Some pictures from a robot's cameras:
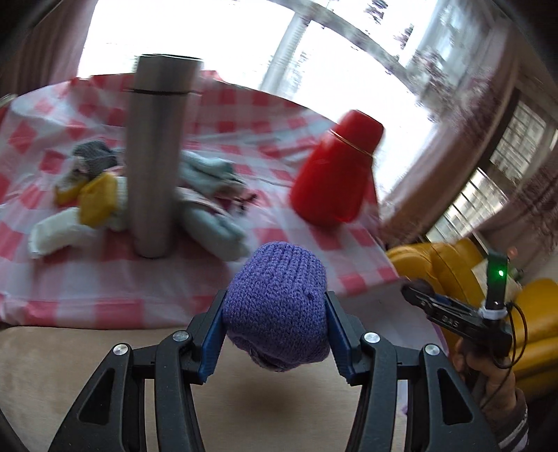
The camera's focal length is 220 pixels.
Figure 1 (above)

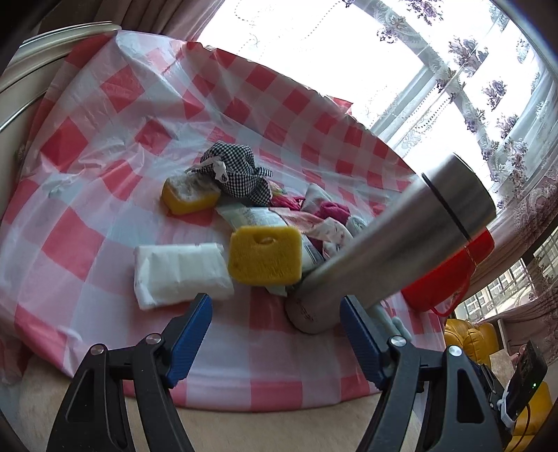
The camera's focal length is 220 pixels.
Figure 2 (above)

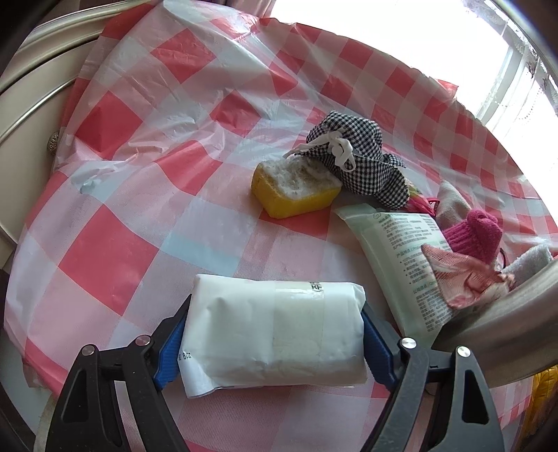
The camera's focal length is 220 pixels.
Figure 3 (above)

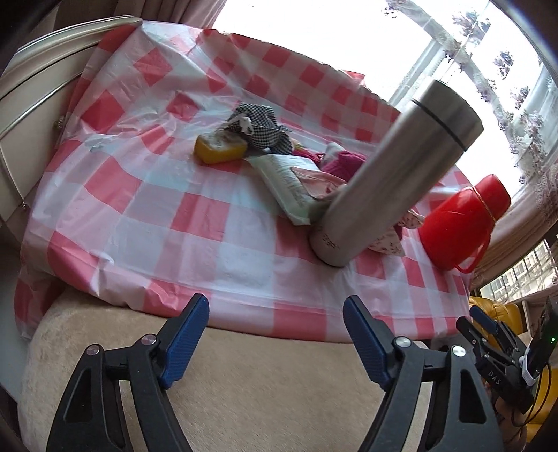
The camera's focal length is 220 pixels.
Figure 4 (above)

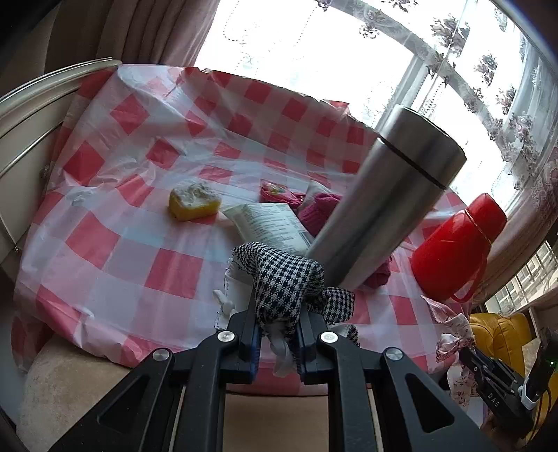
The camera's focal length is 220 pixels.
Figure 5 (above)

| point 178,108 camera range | 34 centimeters |
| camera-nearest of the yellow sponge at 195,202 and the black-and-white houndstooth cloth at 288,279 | The black-and-white houndstooth cloth |
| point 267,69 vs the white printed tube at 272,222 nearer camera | The white printed tube at 272,222 |
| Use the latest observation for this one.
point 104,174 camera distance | 24 centimeters |
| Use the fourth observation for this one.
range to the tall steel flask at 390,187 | 16 centimeters |
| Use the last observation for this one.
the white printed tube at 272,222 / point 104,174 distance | 26 centimeters |
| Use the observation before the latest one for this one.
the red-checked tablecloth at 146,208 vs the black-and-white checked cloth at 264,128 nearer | The red-checked tablecloth |
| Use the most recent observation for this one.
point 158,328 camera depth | 17 centimeters |
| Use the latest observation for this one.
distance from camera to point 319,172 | 53 centimeters |
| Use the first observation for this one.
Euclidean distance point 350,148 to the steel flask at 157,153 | 30 centimeters |
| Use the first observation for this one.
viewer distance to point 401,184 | 117 centimeters |
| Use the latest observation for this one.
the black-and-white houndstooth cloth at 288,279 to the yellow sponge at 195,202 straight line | 21 centimeters |
